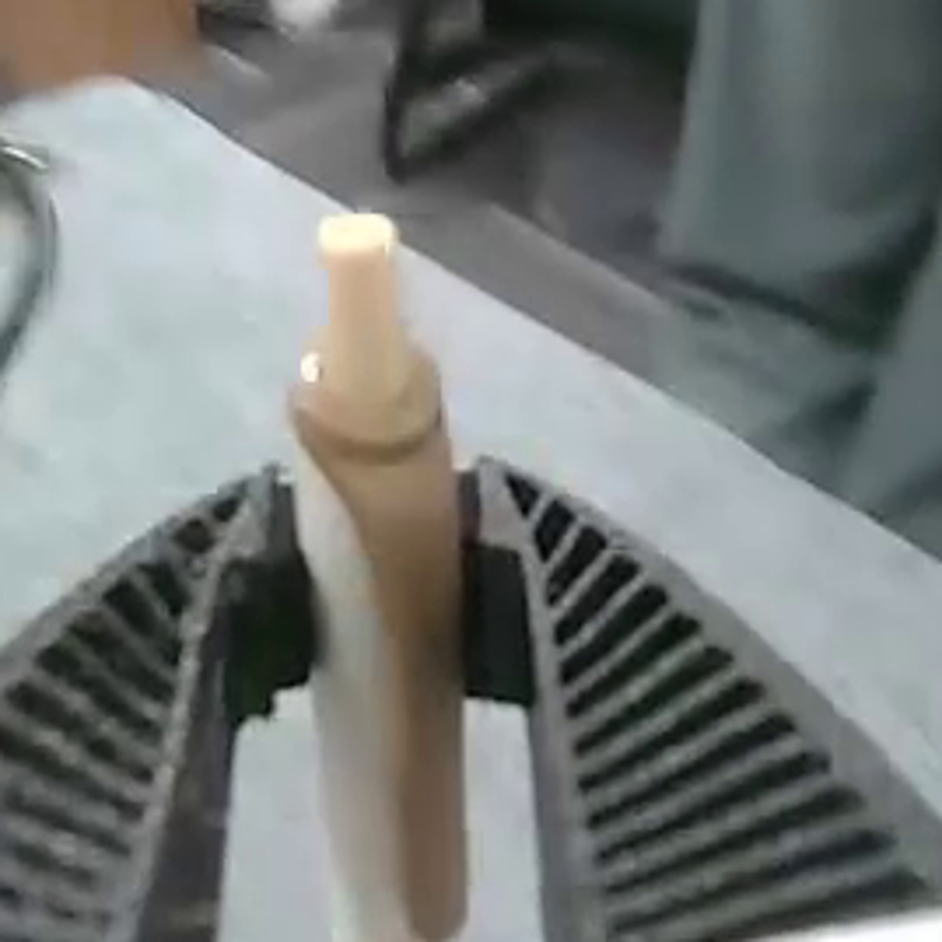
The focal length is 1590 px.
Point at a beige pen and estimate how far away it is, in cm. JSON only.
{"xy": [376, 495], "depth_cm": 11.9}
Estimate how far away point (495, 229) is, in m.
1.80
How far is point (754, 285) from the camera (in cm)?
83.7
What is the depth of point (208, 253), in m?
0.67
